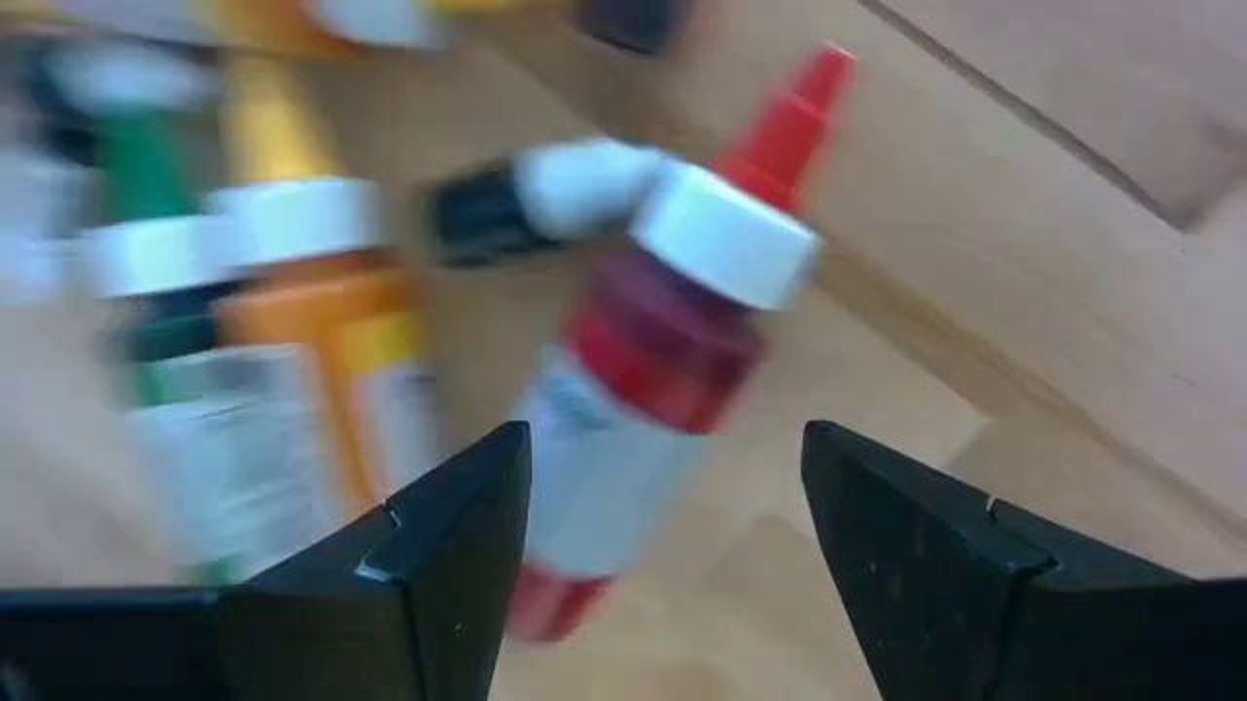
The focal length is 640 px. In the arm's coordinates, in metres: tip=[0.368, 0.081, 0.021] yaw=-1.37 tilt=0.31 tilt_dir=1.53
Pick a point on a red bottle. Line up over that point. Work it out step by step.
Red bottle: pixel (636, 370)
Going straight down, the gripper lands at: (683, 457)
Gap right in the picture: about -0.007 m
Gap up in the picture: about 0.016 m
Picture right, in the arm's axes = (cos(yaw), sin(yaw)) = (cos(-1.37), sin(-1.37)) = (0.199, -0.980)
Picture up, in the arm's axes = (-sin(yaw), cos(yaw)) = (0.980, 0.199)
Move = gap right * picture right + gap up * picture up = -0.007 * (0.199, -0.980) + 0.016 * (0.980, 0.199) = (0.014, 0.010) m
New position = tip + move = (0.368, 0.081) + (0.014, 0.010) = (0.382, 0.091) m
Length of the move = sqrt(0.014^2 + 0.010^2) = 0.017 m
Already lined up (within 0.02 m)? 0.017 < 0.02, so yes
